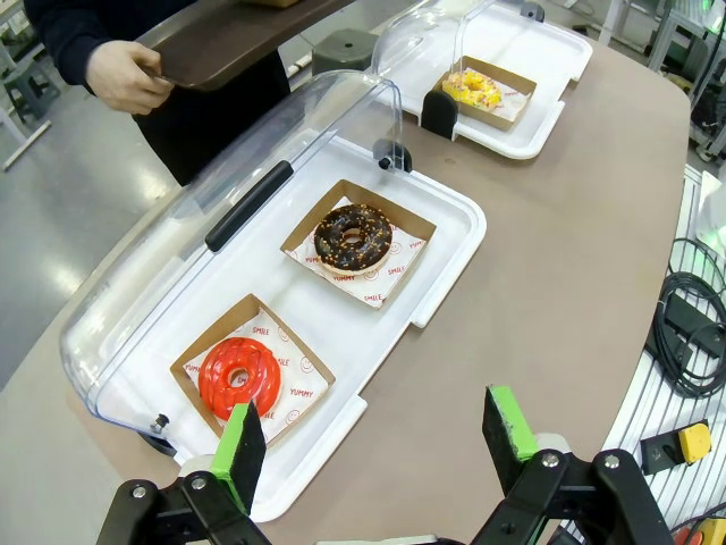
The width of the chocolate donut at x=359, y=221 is 9.1cm.
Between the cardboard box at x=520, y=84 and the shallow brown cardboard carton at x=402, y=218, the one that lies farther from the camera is the cardboard box.
